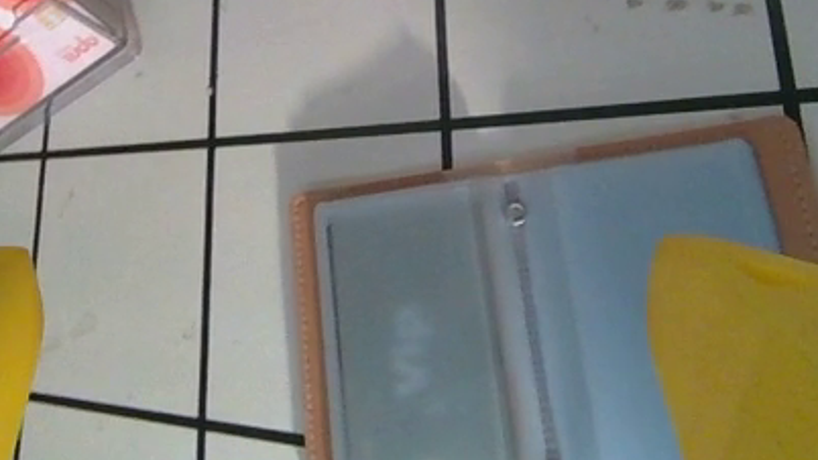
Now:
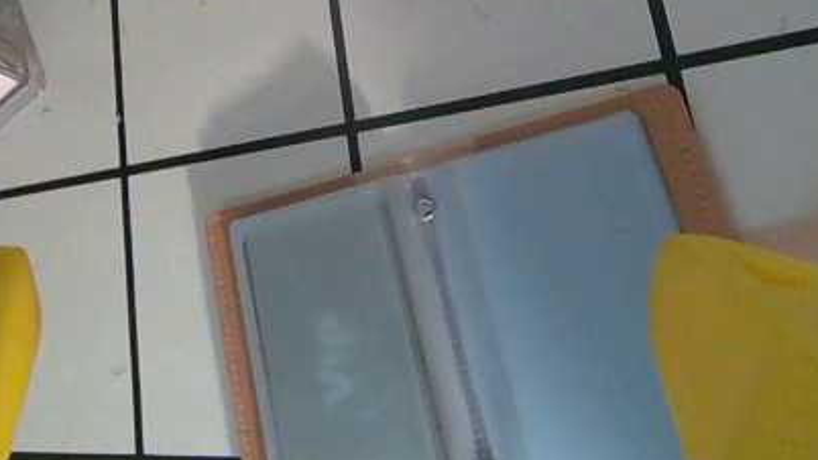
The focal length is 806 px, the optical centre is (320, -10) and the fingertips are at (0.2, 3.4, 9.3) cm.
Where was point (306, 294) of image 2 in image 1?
[387, 284]
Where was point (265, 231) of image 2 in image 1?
[350, 216]
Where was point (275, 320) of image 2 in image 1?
[353, 306]
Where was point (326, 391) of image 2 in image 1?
[399, 382]
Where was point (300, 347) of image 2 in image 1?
[375, 335]
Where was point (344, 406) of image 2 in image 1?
[417, 398]
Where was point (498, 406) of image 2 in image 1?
[574, 418]
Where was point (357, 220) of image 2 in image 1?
[445, 217]
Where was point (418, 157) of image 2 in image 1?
[513, 161]
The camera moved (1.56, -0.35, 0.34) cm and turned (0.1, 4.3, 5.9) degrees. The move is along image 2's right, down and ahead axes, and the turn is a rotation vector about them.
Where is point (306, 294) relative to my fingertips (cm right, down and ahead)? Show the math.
In image 1: (387, 284)
Lens distortion: small
With the camera's turn undone = (387, 284) rotated by (-0.1, -4.3, -5.9) degrees = (356, 279)
Disparity in x = 356 - 306 = 50 px
Pixels from centre = 356 - 320 = 36 px
Depth = (focal length * move right - pixels from centre * move ahead) / disparity = (806 * 1.56 - 36 * 0.34) / 50 = (1257.36 - 12.24) / 50 = 1245.12 / 50 = 24.9 cm
Right of the camera = (x - centre x) * depth / focal length = (306 - 320) * 24.9 / 806 = -0.4 cm
Down from the camera = (y - centre y) * depth / focal length = (294 - (-10)) * 24.9 / 806 = 9.4 cm
From the fingertips = (right, down, depth) - fingertips = (-0.4, 9.4, 24.9) - (0.2, 3.4, 9.3) = (-0.6, 6.0, 15.6) cm
Between the fingers? no
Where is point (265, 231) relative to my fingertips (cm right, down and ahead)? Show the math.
In image 1: (350, 216)
Lens distortion: small
With the camera's turn undone = (350, 216) rotated by (-0.1, -4.3, -5.9) degrees = (313, 216)
Disparity in x = 313 - 265 = 48 px
Pixels from centre = 313 - 320 = -7 px
Depth = (focal length * move right - pixels from centre * move ahead) / disparity = (806 * 1.56 - (-7) * 0.34) / 48 = (1257.36 - (-2.38)) / 48 = 1259.74 / 48 = 26.2 cm
Right of the camera = (x - centre x) * depth / focal length = (265 - 320) * 26.2 / 806 = -1.8 cm
Down from the camera = (y - centre y) * depth / focal length = (231 - (-10)) * 26.2 / 806 = 7.8 cm
From the fingertips = (right, down, depth) - fingertips = (-1.8, 7.8, 26.2) - (0.2, 3.4, 9.3) = (-2.0, 4.4, 16.9) cm
Between the fingers? no
